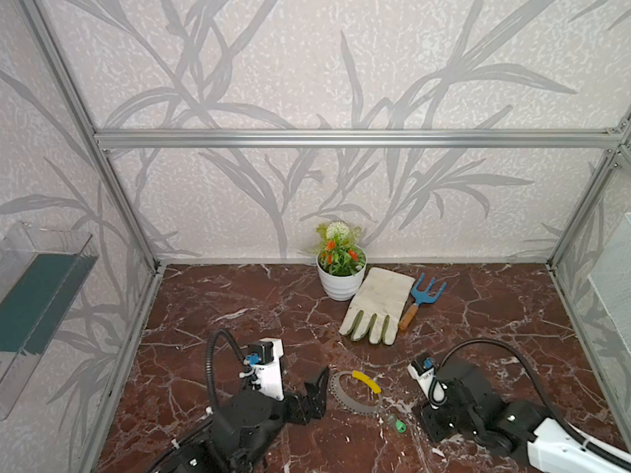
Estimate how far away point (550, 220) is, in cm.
118.5
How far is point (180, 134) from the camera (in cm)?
96.3
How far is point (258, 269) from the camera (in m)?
1.232
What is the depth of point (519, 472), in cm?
86.1
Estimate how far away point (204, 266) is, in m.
1.248
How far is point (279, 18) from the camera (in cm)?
80.9
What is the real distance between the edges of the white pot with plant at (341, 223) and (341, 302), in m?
0.209
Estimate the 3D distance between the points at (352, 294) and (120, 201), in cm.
63.9
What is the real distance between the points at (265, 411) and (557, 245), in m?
1.055
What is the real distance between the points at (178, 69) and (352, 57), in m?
0.359
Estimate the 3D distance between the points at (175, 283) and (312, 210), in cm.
44.1
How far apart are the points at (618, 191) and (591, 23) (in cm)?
39.1
